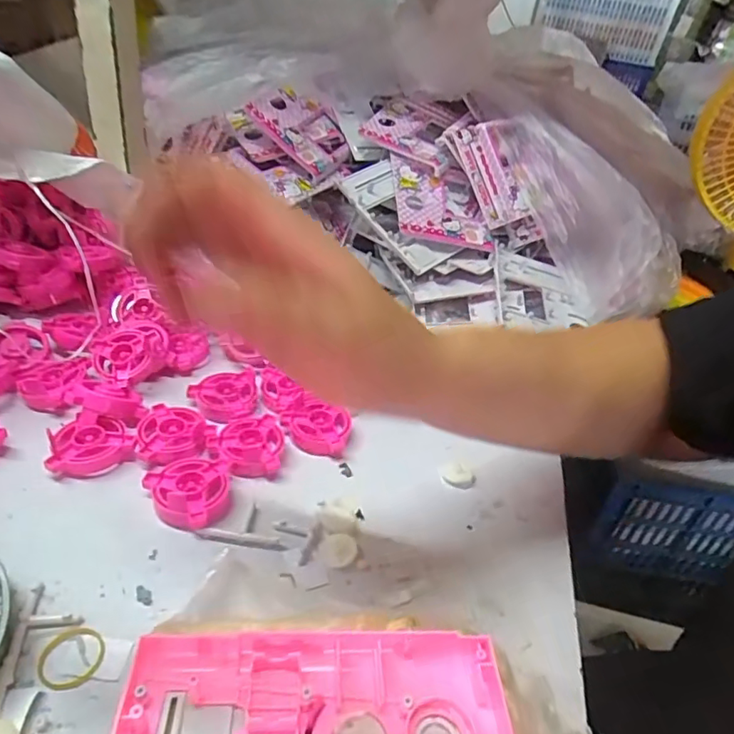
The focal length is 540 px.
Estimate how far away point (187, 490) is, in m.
0.344
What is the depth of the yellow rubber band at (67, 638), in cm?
26.7
